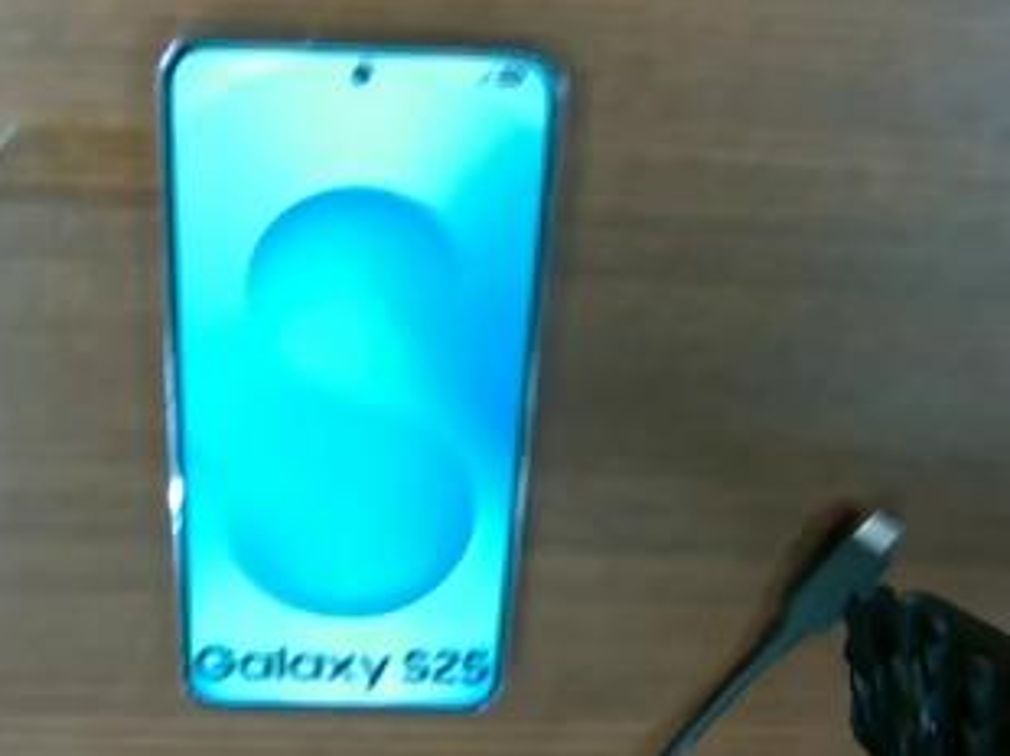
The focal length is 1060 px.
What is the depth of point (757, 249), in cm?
20.9
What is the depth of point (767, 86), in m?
0.198
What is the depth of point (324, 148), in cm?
18.9
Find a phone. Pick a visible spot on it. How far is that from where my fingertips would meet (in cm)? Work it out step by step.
Where the fingertips would meet: at (375, 638), depth ≈ 9.5 cm
Phone: at (360, 158), depth ≈ 19.0 cm
Forward = object depth − fingertip depth = 19.0 − 9.5 = 9.5 cm
Right of the fingertips ≈ -0.4 cm
Down from the fingertips ≈ -5.3 cm
Distance = √(forward² + right² + down²) = √(9.5² + (-0.4)² + (-5.3)²) = 10.9 cm
